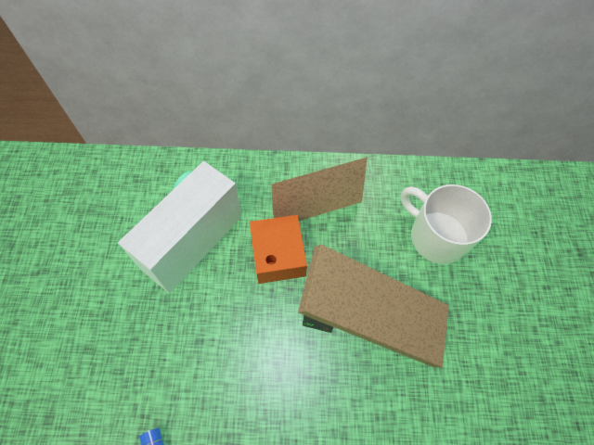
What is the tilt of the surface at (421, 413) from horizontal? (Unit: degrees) around 0 degrees
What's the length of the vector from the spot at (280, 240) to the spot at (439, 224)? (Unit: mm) around 213 mm
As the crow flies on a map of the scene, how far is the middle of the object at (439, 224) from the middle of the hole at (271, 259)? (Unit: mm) around 220 mm
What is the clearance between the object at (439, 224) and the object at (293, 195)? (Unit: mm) around 47 mm
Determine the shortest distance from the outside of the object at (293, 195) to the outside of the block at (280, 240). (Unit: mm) around 4 mm
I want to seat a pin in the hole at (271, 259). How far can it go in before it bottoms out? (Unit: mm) around 24 mm
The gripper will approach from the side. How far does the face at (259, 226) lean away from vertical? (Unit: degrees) around 90 degrees
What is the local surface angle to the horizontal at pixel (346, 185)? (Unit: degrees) around 79 degrees
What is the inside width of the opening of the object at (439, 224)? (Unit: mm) around 74 mm
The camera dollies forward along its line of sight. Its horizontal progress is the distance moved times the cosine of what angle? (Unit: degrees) around 64 degrees
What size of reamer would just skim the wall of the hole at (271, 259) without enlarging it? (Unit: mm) around 13 mm
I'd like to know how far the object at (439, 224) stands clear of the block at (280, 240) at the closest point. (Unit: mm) around 134 mm
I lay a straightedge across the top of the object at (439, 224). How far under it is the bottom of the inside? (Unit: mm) around 66 mm
